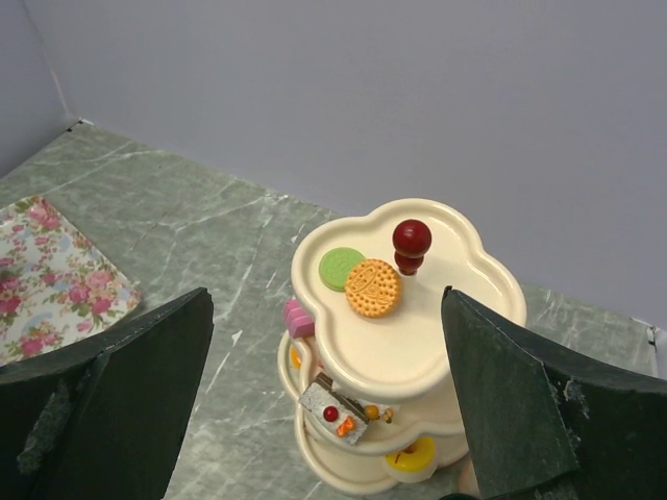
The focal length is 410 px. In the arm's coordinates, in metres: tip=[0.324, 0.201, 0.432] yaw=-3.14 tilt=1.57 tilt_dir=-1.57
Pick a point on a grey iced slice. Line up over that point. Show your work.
Grey iced slice: at (337, 408)
Going straight down, the gripper lands at: (304, 492)
Error right in the image ≈ 0.023 m
Error up in the image ≈ 0.041 m
Image right, in the arm's axes = (cos(yaw), sin(yaw)) = (cos(-3.14), sin(-3.14)) = (-1.000, -0.002)
Image up, in the arm's axes = (-sin(yaw), cos(yaw)) = (0.002, -1.000)
Move = error right · image right + error up · image up = 0.023 · (-1.000, -0.002) + 0.041 · (0.002, -1.000) = (-0.023, -0.041) m
Target = tip + move = (0.324, 0.201) + (-0.023, -0.041) = (0.301, 0.160) m
Distance to move = √((-0.023)² + (-0.041)²) = 0.047 m
Lined up before the move (within 0.02 m)? 0.047 ≥ 0.02, so no
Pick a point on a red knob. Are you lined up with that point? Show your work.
Red knob: at (411, 241)
Going straight down, the gripper lands at: (304, 492)
Error right in the image ≈ 0.063 m
Error up in the image ≈ 0.112 m
Image right, in the arm's axes = (cos(yaw), sin(yaw)) = (cos(-3.14), sin(-3.14)) = (-1.000, -0.002)
Image up, in the arm's axes = (-sin(yaw), cos(yaw)) = (0.002, -1.000)
Move = error right · image right + error up · image up = 0.063 · (-1.000, -0.002) + 0.112 · (0.002, -1.000) = (-0.063, -0.112) m
Target = tip + move = (0.324, 0.201) + (-0.063, -0.112) = (0.261, 0.089) m
Distance to move = √((-0.063)² + (-0.112)²) = 0.129 m
Lined up (within 0.02 m)? 0.129 ≥ 0.02, so no
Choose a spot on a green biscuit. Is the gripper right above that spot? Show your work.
Green biscuit: at (342, 269)
Going straight down, the gripper lands at: (304, 492)
Error right in the image ≈ 0.020 m
Error up in the image ≈ 0.139 m
Image right, in the arm's axes = (cos(yaw), sin(yaw)) = (cos(-3.14), sin(-3.14)) = (-1.000, -0.002)
Image up, in the arm's axes = (-sin(yaw), cos(yaw)) = (0.002, -1.000)
Move = error right · image right + error up · image up = 0.020 · (-1.000, -0.002) + 0.139 · (0.002, -1.000) = (-0.020, -0.139) m
Target = tip + move = (0.324, 0.201) + (-0.020, -0.139) = (0.304, 0.062) m
Distance to move = √((-0.020)² + (-0.139)²) = 0.140 m
Lined up (within 0.02 m)? 0.140 ≥ 0.02, so no
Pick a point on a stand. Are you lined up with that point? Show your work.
Stand: at (416, 355)
Going straight down, the gripper lands at: (304, 492)
Error right in the image ≈ 0.079 m
Error up in the image ≈ 0.060 m
Image right, in the arm's axes = (cos(yaw), sin(yaw)) = (cos(-3.14), sin(-3.14)) = (-1.000, -0.002)
Image up, in the arm's axes = (-sin(yaw), cos(yaw)) = (0.002, -1.000)
Move = error right · image right + error up · image up = 0.079 · (-1.000, -0.002) + 0.060 · (0.002, -1.000) = (-0.079, -0.060) m
Target = tip + move = (0.324, 0.201) + (-0.079, -0.060) = (0.245, 0.141) m
Distance to move = √((-0.079)² + (-0.060)²) = 0.099 m
Lined up (within 0.02 m)? 0.099 ≥ 0.02, so no
